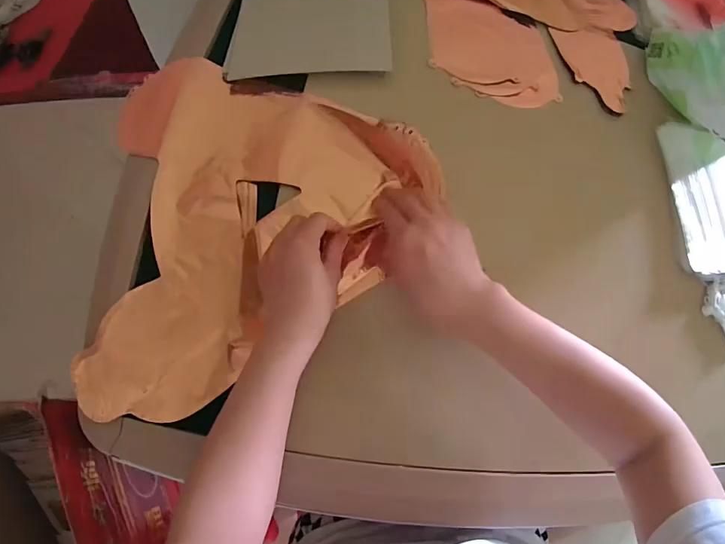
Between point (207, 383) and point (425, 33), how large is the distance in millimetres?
485

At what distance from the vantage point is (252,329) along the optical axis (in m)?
0.439

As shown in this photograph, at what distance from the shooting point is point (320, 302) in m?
0.388

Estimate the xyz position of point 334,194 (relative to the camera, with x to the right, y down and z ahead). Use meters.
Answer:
(-0.029, -0.077, 0.457)

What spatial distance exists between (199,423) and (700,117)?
0.702 meters

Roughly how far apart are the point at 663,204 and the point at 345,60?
424 mm

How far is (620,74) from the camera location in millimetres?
534

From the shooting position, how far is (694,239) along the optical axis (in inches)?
18.10

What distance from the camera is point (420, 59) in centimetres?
52.5

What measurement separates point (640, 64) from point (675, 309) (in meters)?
0.372

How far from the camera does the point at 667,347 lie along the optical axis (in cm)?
44.3

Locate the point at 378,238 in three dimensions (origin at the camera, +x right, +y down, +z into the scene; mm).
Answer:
(15, -33, 460)

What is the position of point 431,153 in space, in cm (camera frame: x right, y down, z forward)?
(7.2, -12.6, 47.7)

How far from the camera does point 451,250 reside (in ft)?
1.255

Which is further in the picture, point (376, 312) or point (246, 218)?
point (246, 218)

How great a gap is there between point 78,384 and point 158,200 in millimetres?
208

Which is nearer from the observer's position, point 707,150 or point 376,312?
point 376,312

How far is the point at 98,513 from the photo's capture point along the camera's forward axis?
427 millimetres

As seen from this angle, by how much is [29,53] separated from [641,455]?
8.413 ft

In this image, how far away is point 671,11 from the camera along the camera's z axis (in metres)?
0.559
